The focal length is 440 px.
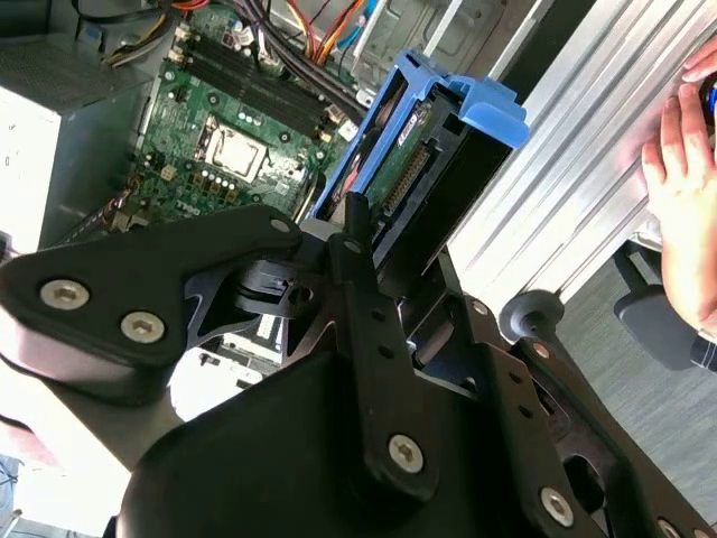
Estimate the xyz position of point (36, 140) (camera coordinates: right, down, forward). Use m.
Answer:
(-0.221, -0.086, 0.302)

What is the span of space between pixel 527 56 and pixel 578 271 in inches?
13.82

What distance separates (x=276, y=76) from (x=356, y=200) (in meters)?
0.303

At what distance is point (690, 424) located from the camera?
194.3cm

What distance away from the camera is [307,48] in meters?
0.344

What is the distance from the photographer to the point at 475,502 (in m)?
0.070

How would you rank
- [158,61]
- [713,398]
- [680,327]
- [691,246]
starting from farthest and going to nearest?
[713,398] → [680,327] → [691,246] → [158,61]

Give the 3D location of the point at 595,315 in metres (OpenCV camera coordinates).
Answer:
(0.887, 0.183, 1.639)

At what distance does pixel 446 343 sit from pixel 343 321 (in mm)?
43

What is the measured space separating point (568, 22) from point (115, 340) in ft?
0.913

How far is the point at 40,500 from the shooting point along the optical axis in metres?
2.038

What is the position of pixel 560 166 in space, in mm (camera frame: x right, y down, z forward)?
(215, -105, 466)

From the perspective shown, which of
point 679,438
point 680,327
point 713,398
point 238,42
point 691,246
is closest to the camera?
point 238,42

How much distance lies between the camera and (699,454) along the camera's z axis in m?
2.044

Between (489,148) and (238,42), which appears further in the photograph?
(238,42)

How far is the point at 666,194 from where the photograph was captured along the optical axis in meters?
0.445

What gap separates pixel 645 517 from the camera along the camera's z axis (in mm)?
77

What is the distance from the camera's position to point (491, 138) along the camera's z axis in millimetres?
120

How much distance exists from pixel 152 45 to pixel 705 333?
69.7 centimetres

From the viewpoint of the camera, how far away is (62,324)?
0.201ft

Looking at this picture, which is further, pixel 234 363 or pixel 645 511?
pixel 234 363

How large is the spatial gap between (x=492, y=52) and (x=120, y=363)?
15.32 inches

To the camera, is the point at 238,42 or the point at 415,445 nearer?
the point at 415,445
